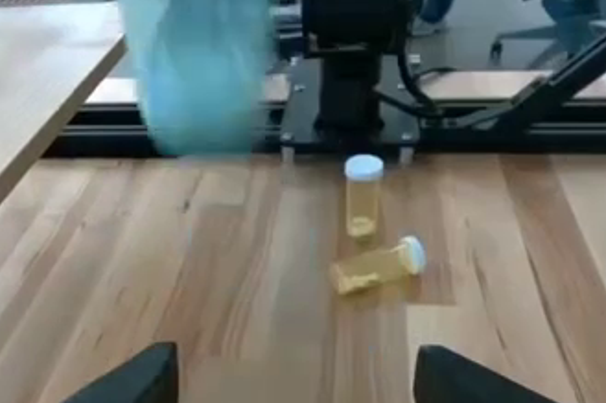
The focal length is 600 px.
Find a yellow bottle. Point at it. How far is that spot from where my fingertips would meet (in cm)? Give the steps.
Where the fingertips would meet: pixel (309, 374), depth ≈ 11.0 cm
Yellow bottle: pixel (380, 265), depth ≈ 41.1 cm
Ahead = object depth - fingertip depth = 41.1 - 11.0 = 30.1 cm
Right of the fingertips ≈ 7.6 cm
Down from the fingertips ≈ -2.2 cm
Distance = sqrt(ahead^2 + right^2 + down^2) = sqrt(30.1^2 + 7.6^2 + (-2.2)^2) = 31.1 cm
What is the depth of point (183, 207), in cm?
50.4
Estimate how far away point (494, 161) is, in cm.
51.7
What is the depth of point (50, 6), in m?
0.486
